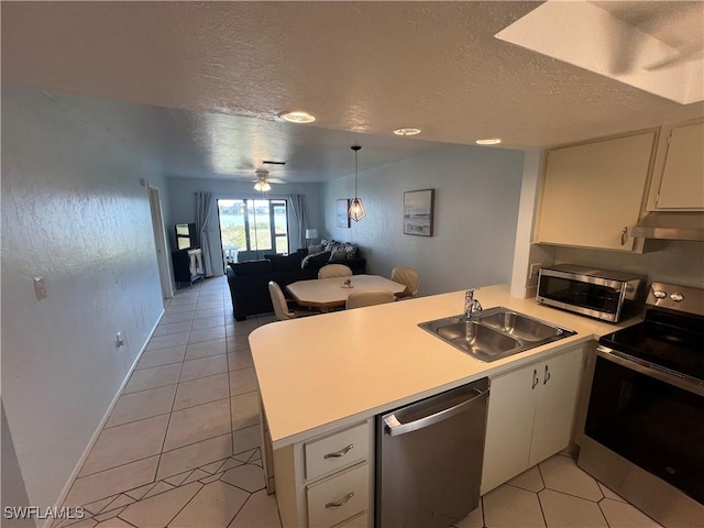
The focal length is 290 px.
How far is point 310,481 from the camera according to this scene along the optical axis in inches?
39.4

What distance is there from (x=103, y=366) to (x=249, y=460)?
140 cm

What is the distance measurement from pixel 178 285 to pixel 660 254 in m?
7.25

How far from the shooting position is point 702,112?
1.34 metres

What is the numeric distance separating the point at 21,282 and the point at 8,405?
0.56m

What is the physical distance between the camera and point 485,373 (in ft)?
4.19

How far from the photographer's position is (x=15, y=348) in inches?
52.7

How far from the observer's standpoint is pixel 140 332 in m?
3.27

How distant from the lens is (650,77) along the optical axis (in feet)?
3.57

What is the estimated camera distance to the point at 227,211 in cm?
751

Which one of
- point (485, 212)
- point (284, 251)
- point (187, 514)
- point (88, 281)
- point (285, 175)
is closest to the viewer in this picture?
point (187, 514)

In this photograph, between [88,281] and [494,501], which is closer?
[494,501]

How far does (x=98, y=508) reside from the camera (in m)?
1.56

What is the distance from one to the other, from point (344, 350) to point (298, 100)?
1.14 meters

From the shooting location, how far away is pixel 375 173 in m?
5.30

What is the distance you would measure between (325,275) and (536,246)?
2.35 m

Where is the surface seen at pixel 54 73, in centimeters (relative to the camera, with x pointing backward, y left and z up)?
(-93, 95, 61)

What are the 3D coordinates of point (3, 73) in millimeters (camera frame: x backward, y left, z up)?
(-915, 1095, 600)

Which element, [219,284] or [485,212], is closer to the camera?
[485,212]

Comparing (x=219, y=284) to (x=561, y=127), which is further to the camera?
(x=219, y=284)

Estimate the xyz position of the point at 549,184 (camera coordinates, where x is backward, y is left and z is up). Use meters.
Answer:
(-2.07, -1.40, 0.57)

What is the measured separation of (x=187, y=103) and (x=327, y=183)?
6.74 meters

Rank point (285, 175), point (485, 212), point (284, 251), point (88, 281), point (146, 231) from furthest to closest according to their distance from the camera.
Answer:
point (284, 251), point (285, 175), point (146, 231), point (485, 212), point (88, 281)
